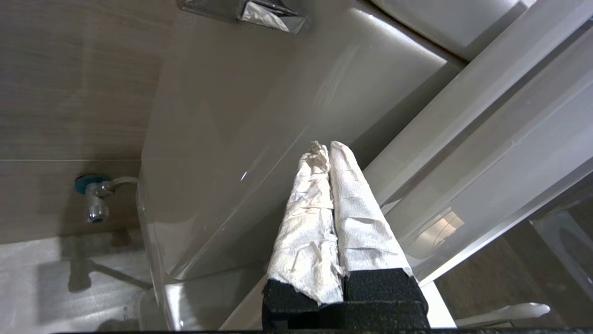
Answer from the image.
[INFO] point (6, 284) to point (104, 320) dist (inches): 7.2
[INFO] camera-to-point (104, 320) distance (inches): 22.5
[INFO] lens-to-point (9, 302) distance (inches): 21.1
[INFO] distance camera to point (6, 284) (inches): 21.5
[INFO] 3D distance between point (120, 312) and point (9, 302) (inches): 7.1
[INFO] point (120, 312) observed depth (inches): 23.2
